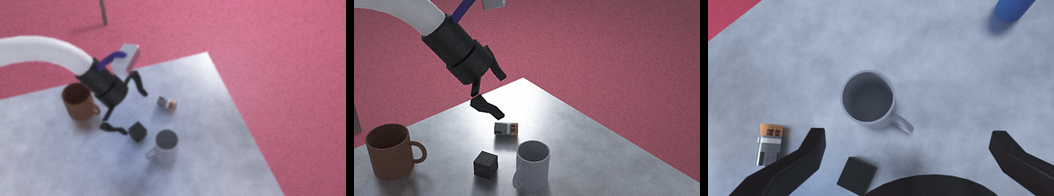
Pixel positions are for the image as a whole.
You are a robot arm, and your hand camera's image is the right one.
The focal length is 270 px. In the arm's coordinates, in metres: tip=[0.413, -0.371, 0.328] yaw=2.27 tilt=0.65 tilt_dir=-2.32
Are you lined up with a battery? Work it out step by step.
Battery: at (768, 144)
Spot straight below the gripper: (904, 148)
Gap right in the picture: about -0.200 m
Gap up in the picture: about 0.001 m
Picture right, in the arm's axes = (cos(yaw), sin(yaw)) = (cos(2.27), sin(2.27)) = (-0.644, 0.765)
Picture up, in the arm's axes = (-sin(yaw), cos(yaw)) = (-0.765, -0.644)
Move = gap right * picture right + gap up * picture up = -0.200 * (-0.644, 0.765) + 0.001 * (-0.765, -0.644) = (0.128, -0.154) m
Target = tip + move = (0.413, -0.371) + (0.128, -0.154) = (0.541, -0.525) m
Distance to move = sqrt(0.128^2 + (-0.154)^2) = 0.200 m
Lined up (within 0.02 m)? 0.200 >= 0.02, so no
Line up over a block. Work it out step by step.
Block: at (856, 176)
Spot straight below the gripper: (904, 148)
Gap right in the picture: about -0.065 m
Gap up in the picture: about -0.040 m
Picture right, in the arm's axes = (cos(yaw), sin(yaw)) = (cos(2.27), sin(2.27)) = (-0.644, 0.765)
Picture up, in the arm's axes = (-sin(yaw), cos(yaw)) = (-0.765, -0.644)
Move = gap right * picture right + gap up * picture up = -0.065 * (-0.644, 0.765) + (-0.040) * (-0.765, -0.644) = (0.072, -0.024) m
Target = tip + move = (0.413, -0.371) + (0.072, -0.024) = (0.485, -0.395) m
Distance to move = sqrt(0.072^2 + (-0.024)^2) = 0.076 m
Lined up to begin with (within 0.02 m)? 0.076 >= 0.02, so no
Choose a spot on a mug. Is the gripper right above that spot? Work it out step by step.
Mug: at (871, 101)
Spot straight below the gripper: (904, 148)
Gap right in the picture: about -0.052 m
Gap up in the picture: about 0.071 m
Picture right, in the arm's axes = (cos(yaw), sin(yaw)) = (cos(2.27), sin(2.27)) = (-0.644, 0.765)
Picture up, in the arm's axes = (-sin(yaw), cos(yaw)) = (-0.765, -0.644)
Move = gap right * picture right + gap up * picture up = -0.052 * (-0.644, 0.765) + 0.071 * (-0.765, -0.644) = (-0.021, -0.086) m
Target = tip + move = (0.413, -0.371) + (-0.021, -0.086) = (0.392, -0.457) m
Distance to move = sqrt((-0.021)^2 + (-0.086)^2) = 0.089 m
Lined up (within 0.02 m)? 0.089 >= 0.02, so no
